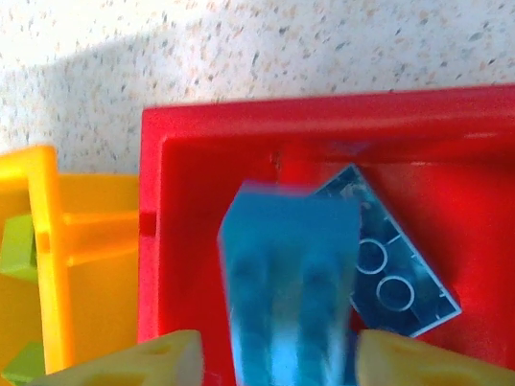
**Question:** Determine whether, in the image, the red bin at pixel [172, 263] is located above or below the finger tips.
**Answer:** above

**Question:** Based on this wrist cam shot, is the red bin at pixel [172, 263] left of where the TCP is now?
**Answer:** yes

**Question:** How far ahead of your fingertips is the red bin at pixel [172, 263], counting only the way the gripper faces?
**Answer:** ~2.6 centimeters

